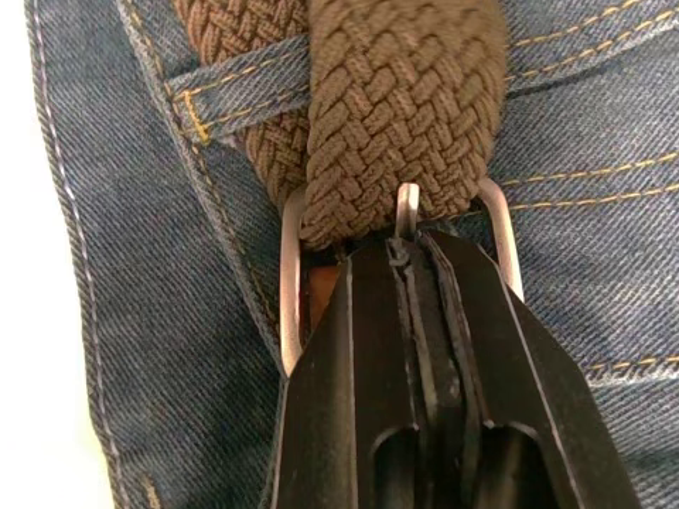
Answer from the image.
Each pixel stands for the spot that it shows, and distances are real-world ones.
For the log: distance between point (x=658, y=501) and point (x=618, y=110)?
My estimate is 0.072 m.
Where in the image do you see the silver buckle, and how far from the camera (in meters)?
(x=289, y=279), 0.090 m
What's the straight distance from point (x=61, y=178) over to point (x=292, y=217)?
I'd say 0.056 m.
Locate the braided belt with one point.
(x=398, y=84)
